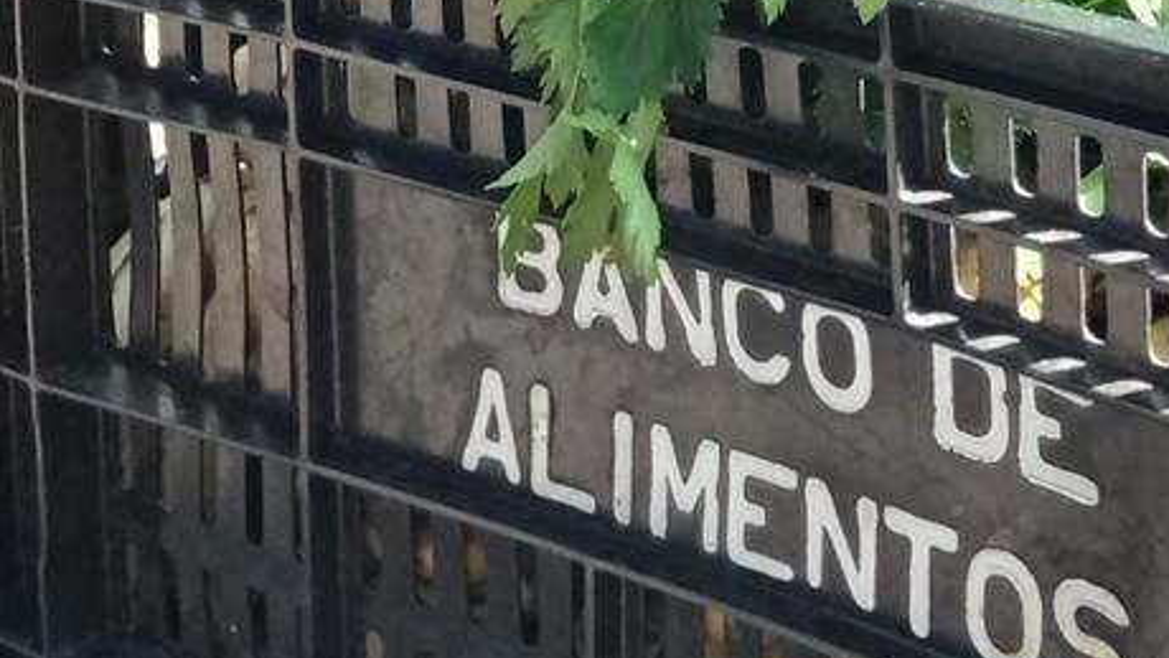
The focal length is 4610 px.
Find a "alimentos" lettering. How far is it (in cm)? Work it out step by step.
Position in the image: (799, 496)
Edges: (499, 298), (1129, 618)
Size in pixels = √((1129 - 499)² + (618 - 298)²) = 707 px
Actual size ≈ 17.8 cm
Distance from the camera = focal length × actual size / size in pixels = 4610 × 17.8 / 707 = 116.1 cm
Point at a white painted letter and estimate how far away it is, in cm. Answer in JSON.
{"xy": [1094, 644], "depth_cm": 111.9}
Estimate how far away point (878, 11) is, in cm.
108.8
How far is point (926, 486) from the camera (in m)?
1.14
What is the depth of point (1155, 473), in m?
1.10
